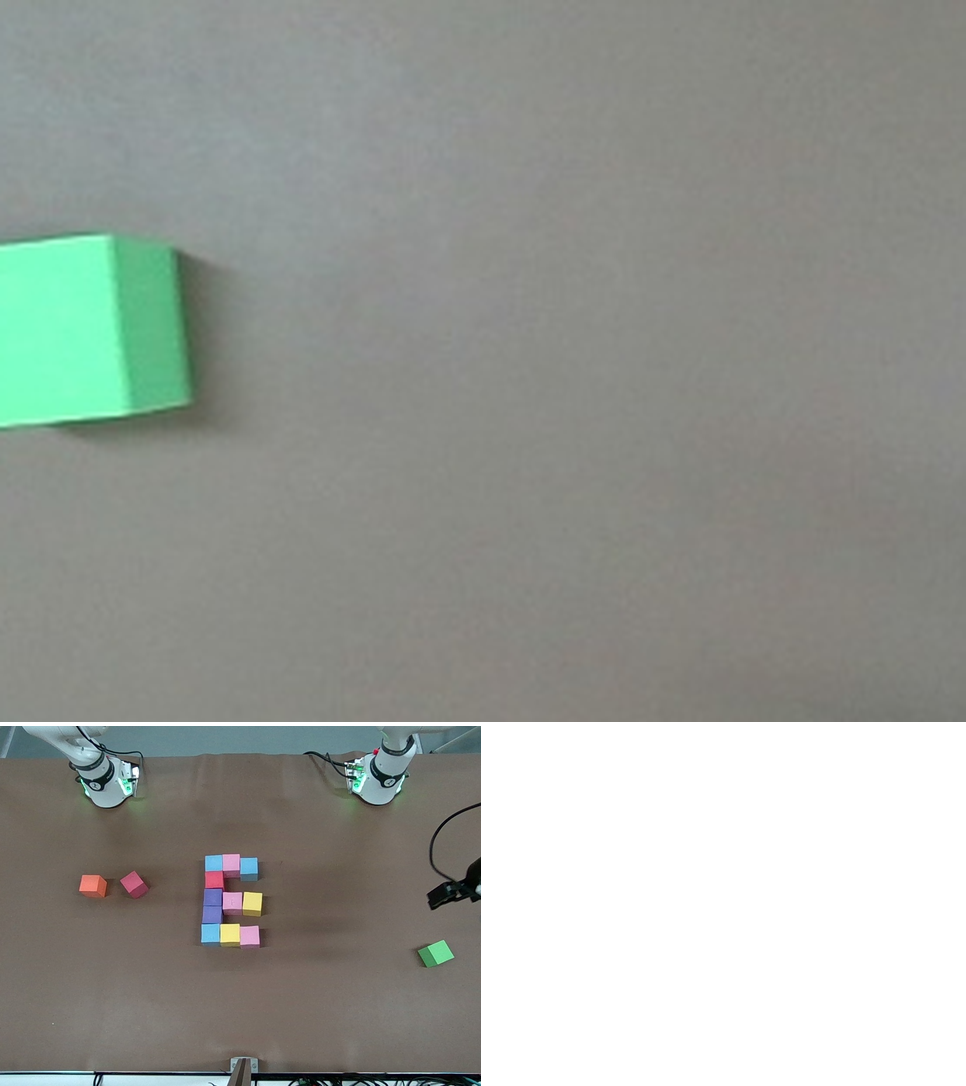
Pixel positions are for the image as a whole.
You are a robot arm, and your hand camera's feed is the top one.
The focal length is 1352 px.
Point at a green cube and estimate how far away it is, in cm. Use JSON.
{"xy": [63, 331], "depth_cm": 44.5}
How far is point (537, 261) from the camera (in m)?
0.497
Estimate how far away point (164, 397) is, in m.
0.482
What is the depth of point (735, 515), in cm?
50.0
